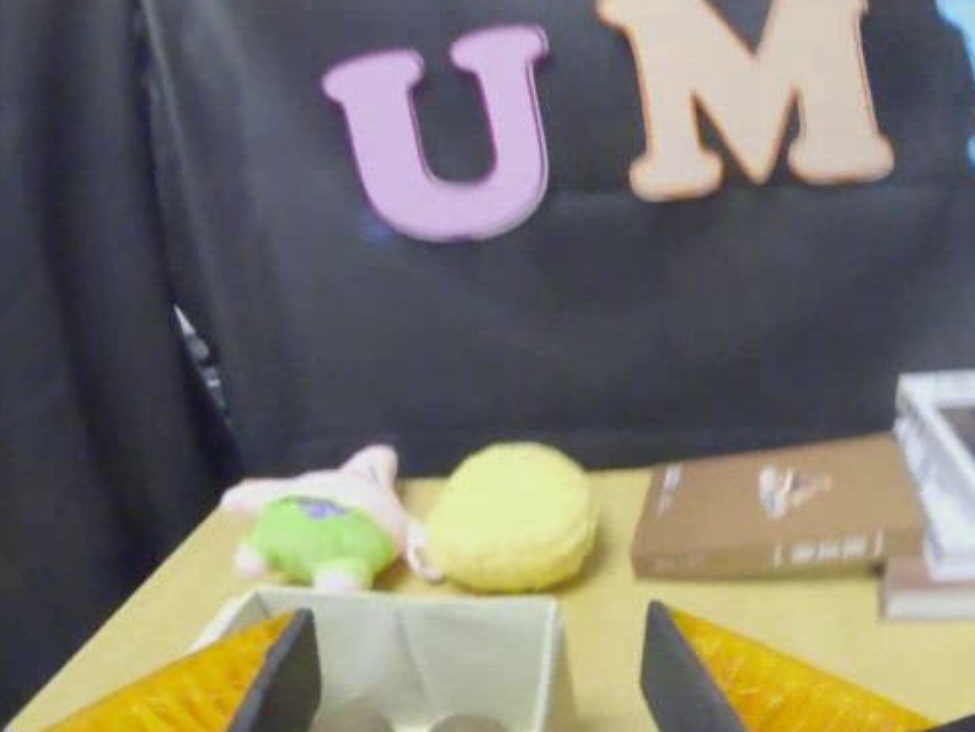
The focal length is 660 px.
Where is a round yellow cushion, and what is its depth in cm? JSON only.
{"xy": [512, 524], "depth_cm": 55.4}
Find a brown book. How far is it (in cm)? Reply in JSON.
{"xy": [805, 510], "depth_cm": 53.1}
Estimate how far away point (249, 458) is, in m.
1.058
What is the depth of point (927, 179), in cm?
67.8
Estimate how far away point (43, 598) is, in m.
0.614
